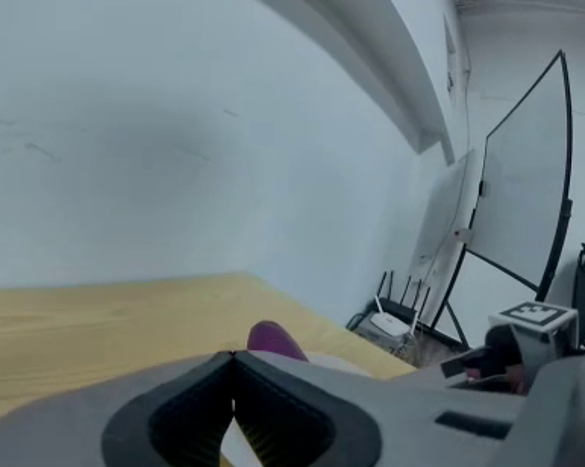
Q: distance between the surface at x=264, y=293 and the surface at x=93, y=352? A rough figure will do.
298mm
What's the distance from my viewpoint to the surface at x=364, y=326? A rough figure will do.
1155mm
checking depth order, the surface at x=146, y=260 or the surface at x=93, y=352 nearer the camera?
the surface at x=93, y=352
